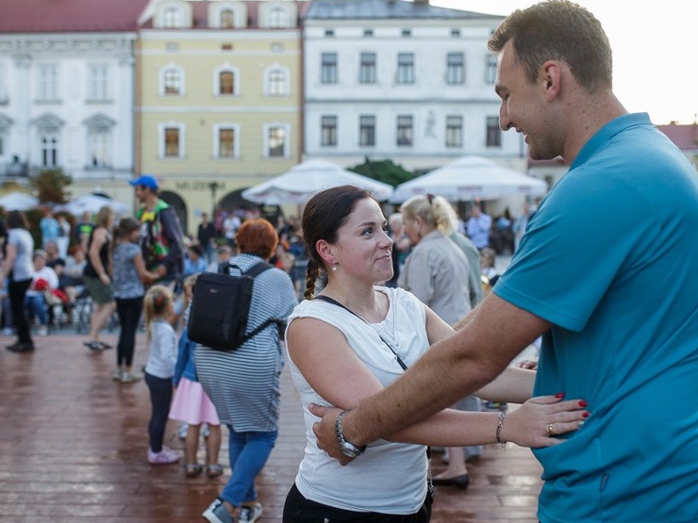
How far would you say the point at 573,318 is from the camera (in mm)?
1469

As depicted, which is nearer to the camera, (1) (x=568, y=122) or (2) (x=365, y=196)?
(1) (x=568, y=122)

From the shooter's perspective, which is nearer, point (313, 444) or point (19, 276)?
point (313, 444)

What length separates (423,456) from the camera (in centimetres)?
239

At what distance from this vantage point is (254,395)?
4491 millimetres

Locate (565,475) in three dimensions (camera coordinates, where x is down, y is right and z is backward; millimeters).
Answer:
(420, 424, -1585)

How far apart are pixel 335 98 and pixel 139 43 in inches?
407

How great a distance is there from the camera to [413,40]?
40.3m

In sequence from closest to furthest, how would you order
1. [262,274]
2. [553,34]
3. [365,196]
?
[553,34], [365,196], [262,274]

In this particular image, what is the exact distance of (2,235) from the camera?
411 inches

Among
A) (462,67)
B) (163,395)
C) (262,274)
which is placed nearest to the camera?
(262,274)

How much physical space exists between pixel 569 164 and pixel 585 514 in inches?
28.0

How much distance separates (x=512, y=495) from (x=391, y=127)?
3654 centimetres

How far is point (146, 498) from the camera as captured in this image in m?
4.99

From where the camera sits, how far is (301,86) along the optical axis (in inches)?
1602

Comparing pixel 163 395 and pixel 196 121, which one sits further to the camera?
pixel 196 121

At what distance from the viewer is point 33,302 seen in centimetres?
1245

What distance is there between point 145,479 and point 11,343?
6590 millimetres

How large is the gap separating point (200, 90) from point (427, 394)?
1615 inches

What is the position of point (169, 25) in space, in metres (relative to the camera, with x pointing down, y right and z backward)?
(-12.04, -9.18, -40.99)

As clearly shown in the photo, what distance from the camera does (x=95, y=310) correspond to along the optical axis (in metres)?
10.5

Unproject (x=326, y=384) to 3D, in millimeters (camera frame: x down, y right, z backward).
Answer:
(321, -58, -2105)

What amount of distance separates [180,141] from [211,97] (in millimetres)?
2782
